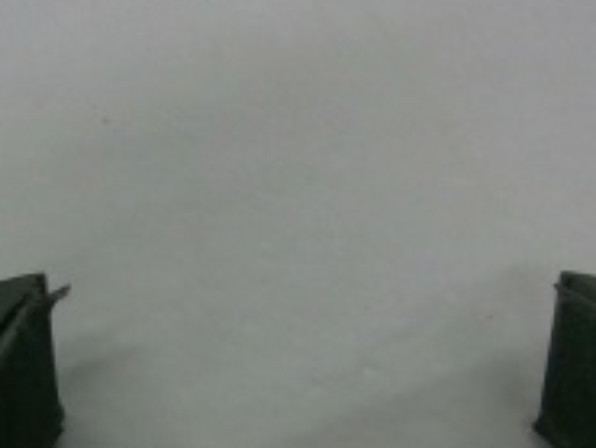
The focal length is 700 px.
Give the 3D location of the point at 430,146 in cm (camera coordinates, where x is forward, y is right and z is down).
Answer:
(12.9, 2.4, -1.4)

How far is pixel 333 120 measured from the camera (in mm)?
130

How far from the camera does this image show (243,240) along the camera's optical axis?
0.12 m

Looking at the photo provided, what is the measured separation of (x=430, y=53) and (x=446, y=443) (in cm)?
7.5

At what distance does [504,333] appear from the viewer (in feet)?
0.37

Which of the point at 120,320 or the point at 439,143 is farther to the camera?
the point at 439,143

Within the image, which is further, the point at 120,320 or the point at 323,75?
the point at 323,75

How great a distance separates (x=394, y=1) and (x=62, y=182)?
7.6cm

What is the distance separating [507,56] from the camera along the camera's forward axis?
0.14 metres

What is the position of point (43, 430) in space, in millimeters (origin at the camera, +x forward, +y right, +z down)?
(83, -31, 26)

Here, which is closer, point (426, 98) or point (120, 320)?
point (120, 320)

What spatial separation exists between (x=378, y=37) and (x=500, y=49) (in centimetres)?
2.4

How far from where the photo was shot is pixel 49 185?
0.12 meters

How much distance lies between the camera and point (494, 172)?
12.8 centimetres

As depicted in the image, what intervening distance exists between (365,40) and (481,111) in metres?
0.03

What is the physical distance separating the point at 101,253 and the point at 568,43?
3.95 inches

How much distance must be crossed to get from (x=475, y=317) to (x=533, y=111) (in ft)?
0.15

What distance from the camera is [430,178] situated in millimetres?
126

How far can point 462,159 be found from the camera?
0.422 feet

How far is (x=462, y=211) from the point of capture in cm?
12.3

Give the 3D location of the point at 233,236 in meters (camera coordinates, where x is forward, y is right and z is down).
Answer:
(0.116, -0.011, 0.002)
